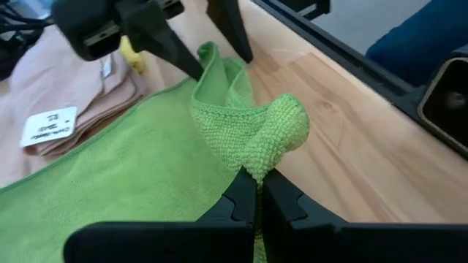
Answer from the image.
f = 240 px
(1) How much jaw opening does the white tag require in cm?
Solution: 5.2 centimeters
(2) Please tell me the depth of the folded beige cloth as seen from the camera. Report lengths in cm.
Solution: 23.9 centimeters
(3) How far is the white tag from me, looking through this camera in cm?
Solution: 22.3 centimeters
